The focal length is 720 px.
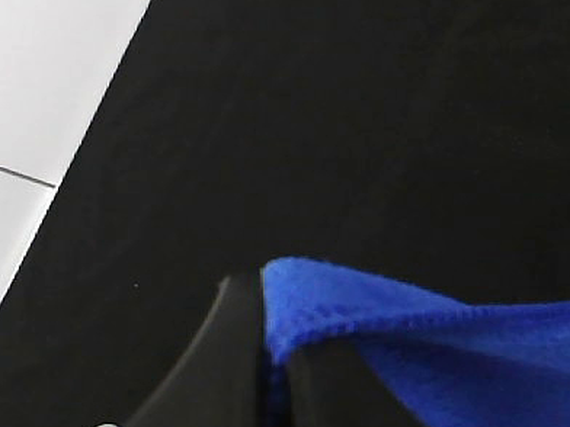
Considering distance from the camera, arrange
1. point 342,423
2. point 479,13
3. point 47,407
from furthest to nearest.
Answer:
point 47,407 > point 479,13 > point 342,423

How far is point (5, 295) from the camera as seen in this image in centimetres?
105.3

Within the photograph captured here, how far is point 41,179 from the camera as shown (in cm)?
101.7

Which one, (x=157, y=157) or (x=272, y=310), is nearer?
(x=272, y=310)

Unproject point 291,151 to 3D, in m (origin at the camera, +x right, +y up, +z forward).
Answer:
(0.007, 0.067, 0.775)

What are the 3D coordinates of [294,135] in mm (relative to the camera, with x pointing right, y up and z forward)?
(10, 85, 780)

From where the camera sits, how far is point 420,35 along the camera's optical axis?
2.297 feet

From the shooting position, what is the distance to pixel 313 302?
106 millimetres

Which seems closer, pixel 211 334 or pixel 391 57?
pixel 211 334

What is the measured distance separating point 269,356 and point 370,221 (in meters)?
0.593

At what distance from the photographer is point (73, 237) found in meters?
0.994

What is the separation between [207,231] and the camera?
0.828 meters

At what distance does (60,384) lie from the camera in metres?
0.919

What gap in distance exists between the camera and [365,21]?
0.752m

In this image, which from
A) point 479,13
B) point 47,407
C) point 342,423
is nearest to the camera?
point 342,423

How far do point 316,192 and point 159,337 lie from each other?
0.841 ft

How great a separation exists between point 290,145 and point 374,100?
0.112 m

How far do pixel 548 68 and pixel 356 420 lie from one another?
582mm

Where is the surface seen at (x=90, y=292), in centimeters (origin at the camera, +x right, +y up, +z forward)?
(-25.0, -10.1, 93.4)

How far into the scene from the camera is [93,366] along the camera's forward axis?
890mm

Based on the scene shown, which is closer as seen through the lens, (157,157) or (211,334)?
(211,334)

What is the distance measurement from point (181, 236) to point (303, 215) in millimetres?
183

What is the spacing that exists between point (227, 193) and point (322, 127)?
0.469 ft
